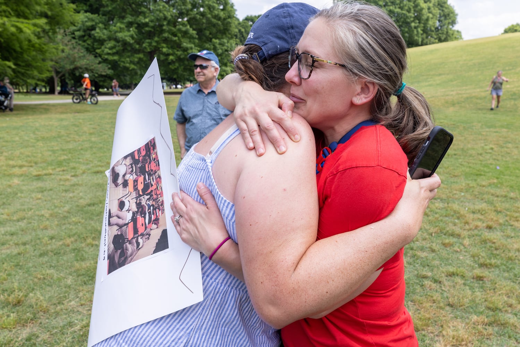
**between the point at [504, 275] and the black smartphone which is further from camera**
The point at [504, 275]

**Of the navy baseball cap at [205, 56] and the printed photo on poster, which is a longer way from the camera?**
The navy baseball cap

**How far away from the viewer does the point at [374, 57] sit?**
36.0 inches

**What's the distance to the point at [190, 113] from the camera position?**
133.0 inches

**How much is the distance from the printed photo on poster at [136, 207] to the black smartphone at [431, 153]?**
24.2 inches

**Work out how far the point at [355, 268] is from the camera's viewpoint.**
32.2 inches

